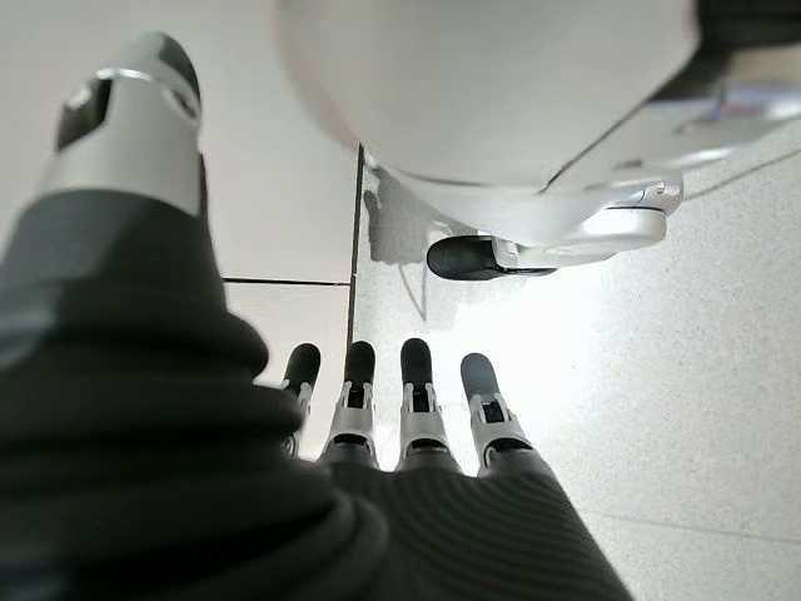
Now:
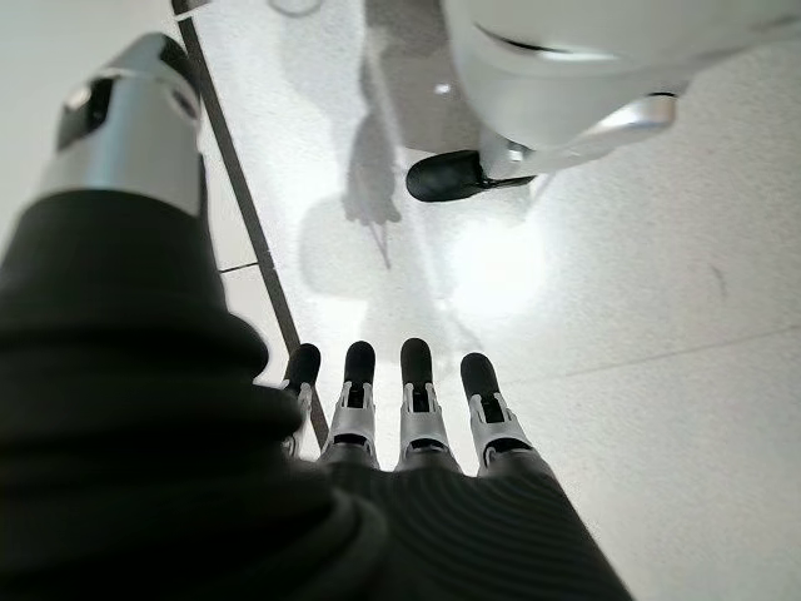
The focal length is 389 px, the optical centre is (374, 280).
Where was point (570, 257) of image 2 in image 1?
[663, 392]
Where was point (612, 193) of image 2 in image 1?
[724, 342]
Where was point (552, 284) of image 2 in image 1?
[636, 414]
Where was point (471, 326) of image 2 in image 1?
[535, 426]
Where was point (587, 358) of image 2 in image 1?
[652, 507]
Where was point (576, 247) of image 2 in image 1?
[672, 384]
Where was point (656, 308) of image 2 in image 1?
[740, 479]
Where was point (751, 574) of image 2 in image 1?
out of view
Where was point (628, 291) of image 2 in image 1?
[716, 450]
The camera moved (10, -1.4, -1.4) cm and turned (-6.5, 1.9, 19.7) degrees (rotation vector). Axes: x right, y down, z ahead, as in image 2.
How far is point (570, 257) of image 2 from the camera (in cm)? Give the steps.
Same point in image 1: (663, 392)
Lens distortion: too large to triangulate
Depth: about 55.9 cm
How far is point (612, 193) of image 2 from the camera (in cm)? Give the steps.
Same point in image 1: (724, 342)
Lens distortion: too large to triangulate
Depth: about 55.6 cm
